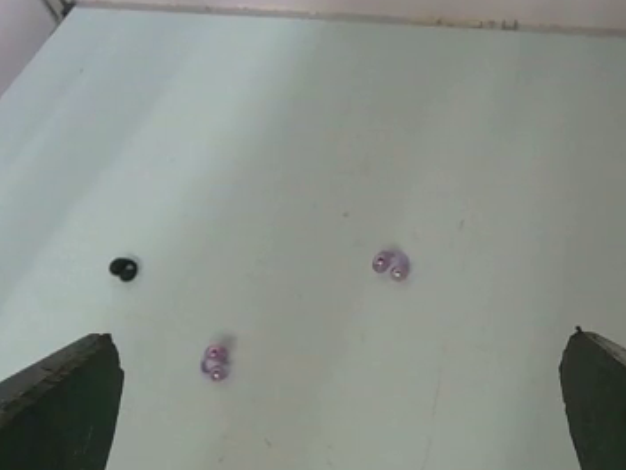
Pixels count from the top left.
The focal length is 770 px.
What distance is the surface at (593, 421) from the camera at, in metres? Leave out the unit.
0.129
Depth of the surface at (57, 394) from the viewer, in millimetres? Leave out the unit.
117
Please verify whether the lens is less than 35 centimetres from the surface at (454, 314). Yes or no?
no
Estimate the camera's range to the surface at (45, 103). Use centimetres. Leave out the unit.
92.2
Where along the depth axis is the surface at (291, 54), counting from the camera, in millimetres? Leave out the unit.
829
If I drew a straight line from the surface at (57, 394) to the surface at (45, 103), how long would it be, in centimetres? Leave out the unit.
87.0
